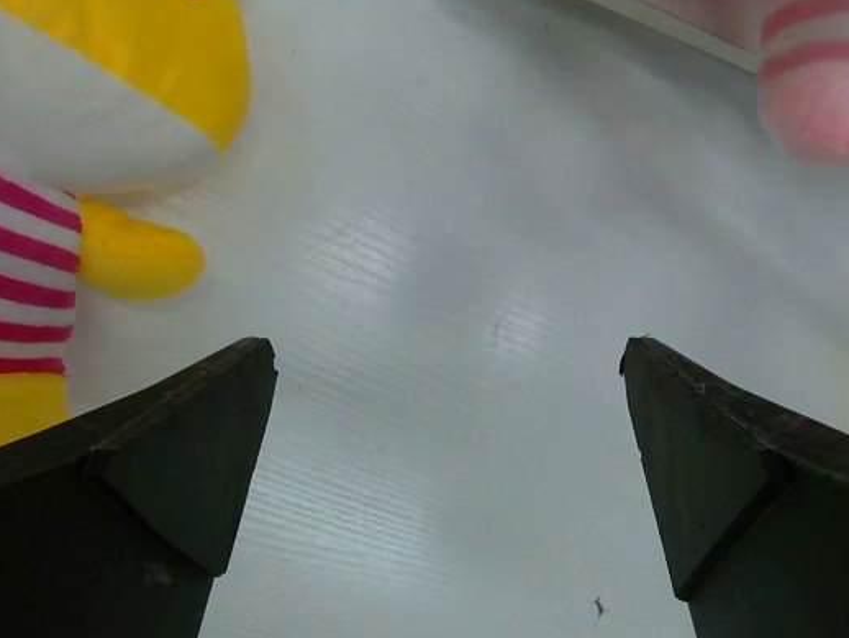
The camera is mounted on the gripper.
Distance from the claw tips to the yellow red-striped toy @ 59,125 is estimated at 12 cm.
